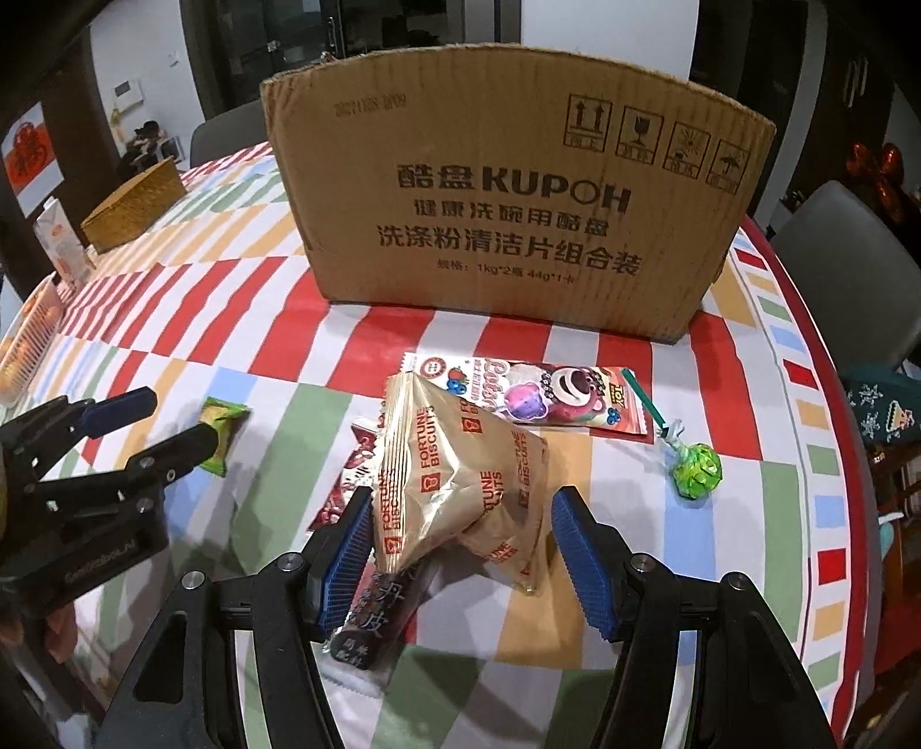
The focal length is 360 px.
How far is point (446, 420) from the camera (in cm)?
11.2
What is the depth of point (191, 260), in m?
0.279
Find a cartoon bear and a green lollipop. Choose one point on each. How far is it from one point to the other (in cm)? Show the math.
Cartoon bear: at (536, 398), depth ≈ 16.6 cm
Green lollipop: at (697, 470), depth ≈ 13.2 cm
Offset across the image ≈ 7.7 cm
Depth offset = 16.6 − 13.2 = 3.4 cm
Straight-line distance = √(offset across the image² + depth offset²) = √(7.7² + 3.4²) = 8.4 cm
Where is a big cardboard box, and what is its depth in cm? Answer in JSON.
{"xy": [507, 190], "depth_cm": 13.4}
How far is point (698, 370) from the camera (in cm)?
18.6
